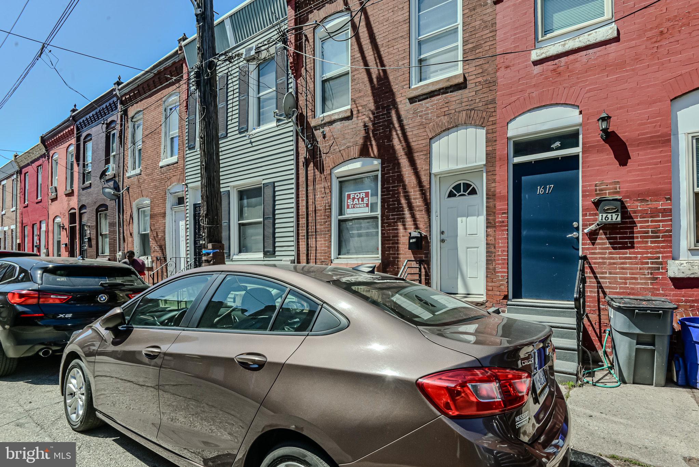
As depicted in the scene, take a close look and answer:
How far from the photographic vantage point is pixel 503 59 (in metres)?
6.84

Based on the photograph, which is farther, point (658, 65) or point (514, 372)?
point (658, 65)

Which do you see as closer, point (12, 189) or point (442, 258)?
point (442, 258)

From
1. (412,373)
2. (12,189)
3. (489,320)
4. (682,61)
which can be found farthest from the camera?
(12,189)

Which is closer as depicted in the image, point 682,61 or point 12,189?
point 682,61

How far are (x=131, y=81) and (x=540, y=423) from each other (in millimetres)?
16756

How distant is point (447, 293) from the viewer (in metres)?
7.57

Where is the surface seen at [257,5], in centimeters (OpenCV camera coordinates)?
(-231, -573, 1077)

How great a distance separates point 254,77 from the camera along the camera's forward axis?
11.2 metres

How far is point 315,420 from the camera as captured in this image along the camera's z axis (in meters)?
2.11

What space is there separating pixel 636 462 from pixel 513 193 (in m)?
4.21

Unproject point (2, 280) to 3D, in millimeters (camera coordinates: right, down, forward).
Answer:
(-4963, 670, 6113)

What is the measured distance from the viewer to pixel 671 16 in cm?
550

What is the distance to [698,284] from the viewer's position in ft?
17.1

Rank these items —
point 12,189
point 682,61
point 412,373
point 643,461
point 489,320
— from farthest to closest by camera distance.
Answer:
point 12,189 > point 682,61 > point 643,461 > point 489,320 > point 412,373

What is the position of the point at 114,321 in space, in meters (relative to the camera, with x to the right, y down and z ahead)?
(-1.87, 0.70, 3.41)

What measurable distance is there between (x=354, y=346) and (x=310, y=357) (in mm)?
248

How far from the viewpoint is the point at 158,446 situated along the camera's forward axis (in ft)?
9.78

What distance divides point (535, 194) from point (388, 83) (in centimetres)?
361

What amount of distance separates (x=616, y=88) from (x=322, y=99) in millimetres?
5812

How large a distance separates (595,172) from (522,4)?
9.58ft

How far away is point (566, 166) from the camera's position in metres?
6.32

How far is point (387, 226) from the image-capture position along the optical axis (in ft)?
27.0
